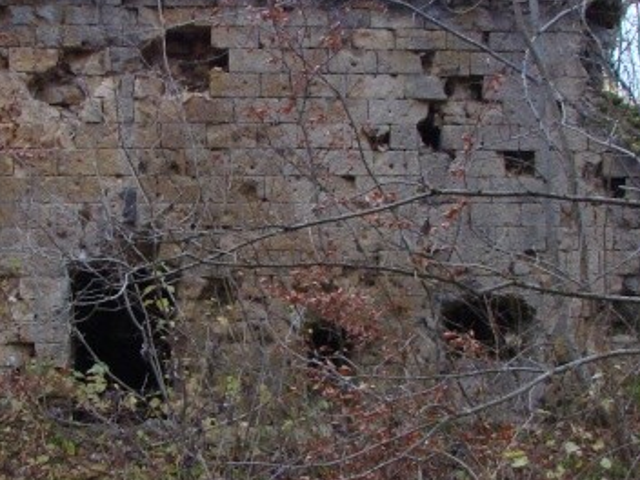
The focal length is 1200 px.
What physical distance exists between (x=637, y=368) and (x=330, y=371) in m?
1.68

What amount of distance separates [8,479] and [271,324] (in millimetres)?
1834

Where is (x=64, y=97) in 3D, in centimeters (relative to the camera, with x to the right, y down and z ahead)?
(-192, -107, 895)

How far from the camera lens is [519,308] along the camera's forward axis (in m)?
8.77

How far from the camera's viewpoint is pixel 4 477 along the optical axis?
706 cm

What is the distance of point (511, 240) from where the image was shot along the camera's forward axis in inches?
358

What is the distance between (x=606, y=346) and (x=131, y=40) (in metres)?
4.14

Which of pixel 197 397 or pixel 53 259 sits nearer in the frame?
pixel 197 397

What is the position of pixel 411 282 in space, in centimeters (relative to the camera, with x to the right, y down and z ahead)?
(61, 29, 814)

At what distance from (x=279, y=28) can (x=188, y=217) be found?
1476mm

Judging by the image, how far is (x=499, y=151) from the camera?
919 cm

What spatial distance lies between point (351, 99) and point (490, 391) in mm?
3702

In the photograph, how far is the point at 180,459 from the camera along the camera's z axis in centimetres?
588

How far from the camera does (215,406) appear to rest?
20.3ft

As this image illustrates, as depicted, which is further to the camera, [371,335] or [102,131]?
[102,131]

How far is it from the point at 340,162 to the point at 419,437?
4.21 metres

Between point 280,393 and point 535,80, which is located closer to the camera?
point 280,393

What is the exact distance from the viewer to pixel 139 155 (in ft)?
29.2

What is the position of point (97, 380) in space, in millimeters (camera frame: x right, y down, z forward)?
(-1297, 821, 6927)

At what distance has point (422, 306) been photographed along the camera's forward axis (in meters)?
8.31

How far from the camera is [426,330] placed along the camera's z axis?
7.79 meters
